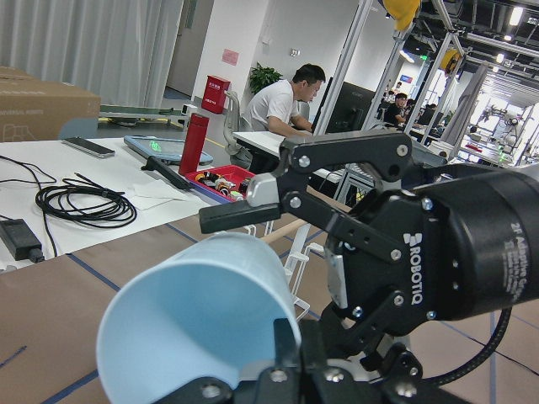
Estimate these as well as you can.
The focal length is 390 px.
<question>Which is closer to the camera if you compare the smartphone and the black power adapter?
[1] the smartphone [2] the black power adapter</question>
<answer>2</answer>
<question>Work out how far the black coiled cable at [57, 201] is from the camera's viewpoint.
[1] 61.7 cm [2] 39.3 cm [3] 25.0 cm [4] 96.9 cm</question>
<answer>4</answer>
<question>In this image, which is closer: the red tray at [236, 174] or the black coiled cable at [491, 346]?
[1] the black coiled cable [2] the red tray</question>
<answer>1</answer>
